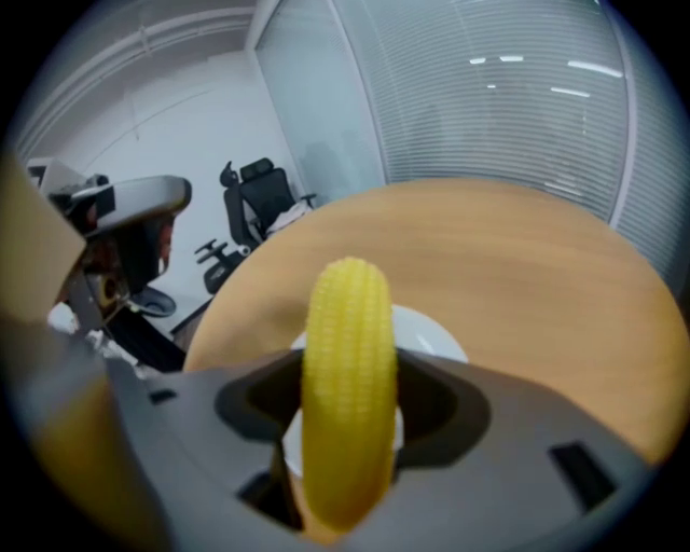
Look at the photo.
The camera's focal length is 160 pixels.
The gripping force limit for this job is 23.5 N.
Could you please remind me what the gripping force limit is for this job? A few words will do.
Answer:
It is 23.5 N.
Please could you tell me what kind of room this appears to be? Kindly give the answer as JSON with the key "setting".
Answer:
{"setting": "an office-like room with white walls and a glass partition"}
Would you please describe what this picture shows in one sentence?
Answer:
A gripper holds a yellow corn cob above a white plate on a round wooden table, with a black office chair and a glass partition with blinds in the background.
How much distance separates the camera from the spot at (x=336, y=347)? No need to be exact. Answer in a sentence.
Answer:
I'd estimate 3 inches.
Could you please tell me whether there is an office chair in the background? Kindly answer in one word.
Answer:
Yes
